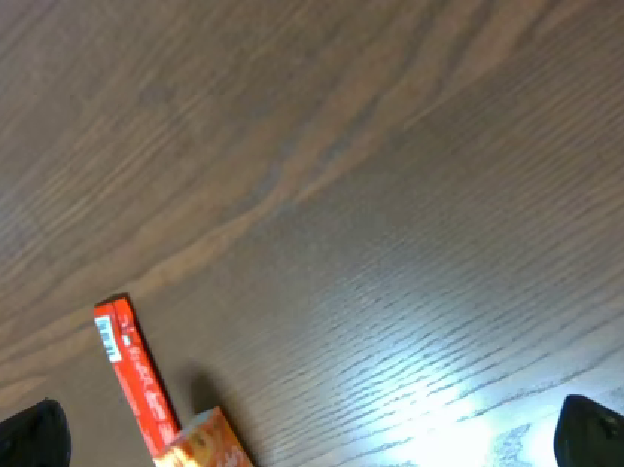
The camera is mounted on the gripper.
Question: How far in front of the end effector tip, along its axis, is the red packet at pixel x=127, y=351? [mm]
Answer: Approximately 209 mm

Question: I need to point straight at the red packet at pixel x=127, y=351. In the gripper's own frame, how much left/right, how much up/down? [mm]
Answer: 125 mm left; 124 mm down

